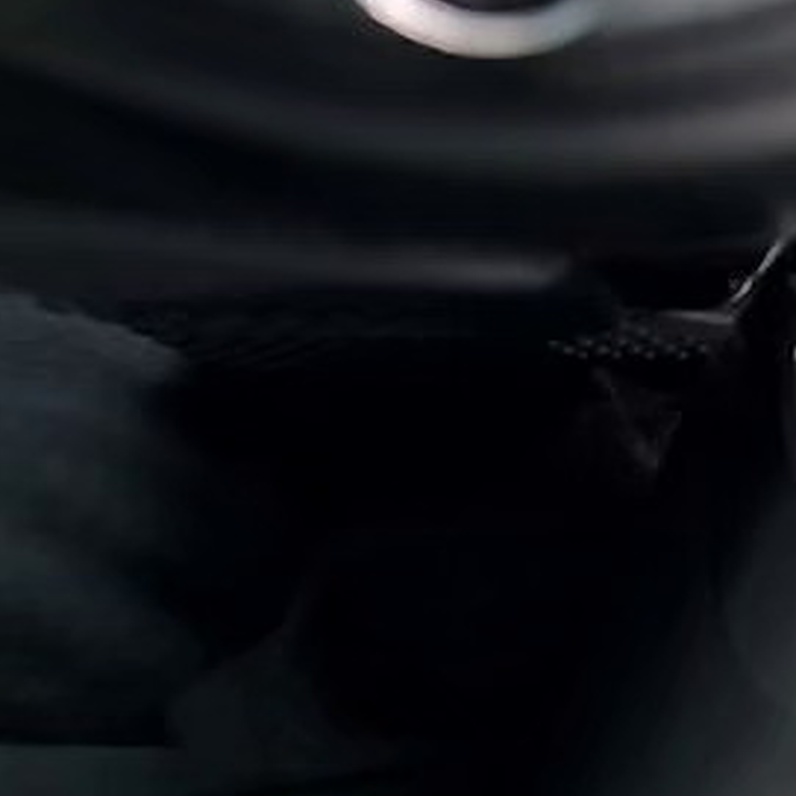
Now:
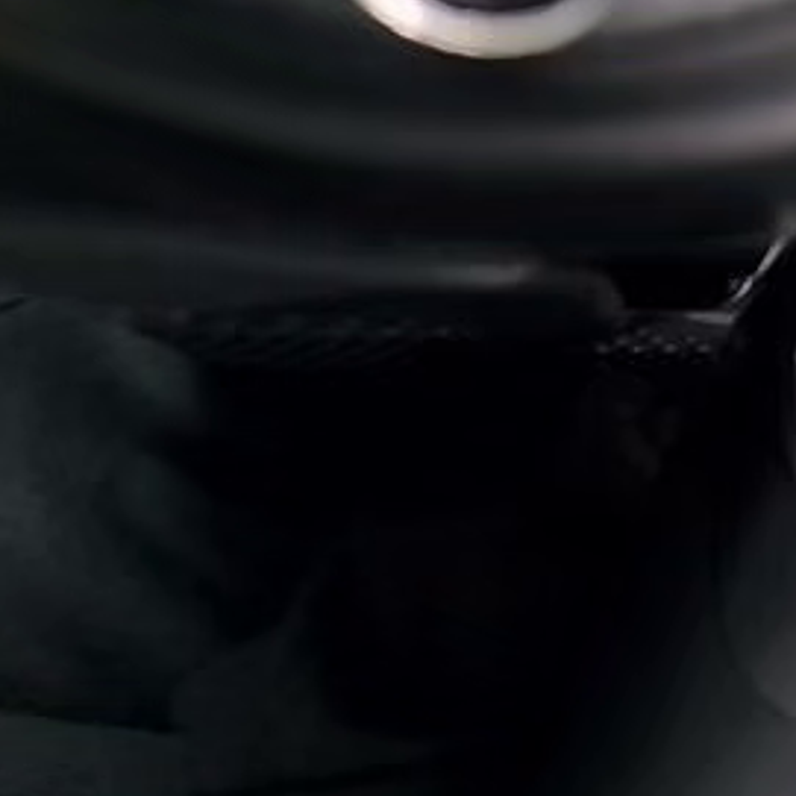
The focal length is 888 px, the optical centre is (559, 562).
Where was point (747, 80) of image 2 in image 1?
on the gripper
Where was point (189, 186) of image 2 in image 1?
on the gripper
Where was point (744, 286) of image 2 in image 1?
on the gripper
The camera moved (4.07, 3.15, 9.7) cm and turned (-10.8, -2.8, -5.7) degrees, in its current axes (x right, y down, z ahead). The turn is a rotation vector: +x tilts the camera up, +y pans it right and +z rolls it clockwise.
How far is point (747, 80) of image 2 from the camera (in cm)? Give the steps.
In image 1: it moves with the camera, so can't triangulate
Depth by eye ≈ 4.6 cm
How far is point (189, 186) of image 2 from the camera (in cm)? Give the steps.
In image 1: it moves with the camera, so can't triangulate
Depth by eye ≈ 5.3 cm
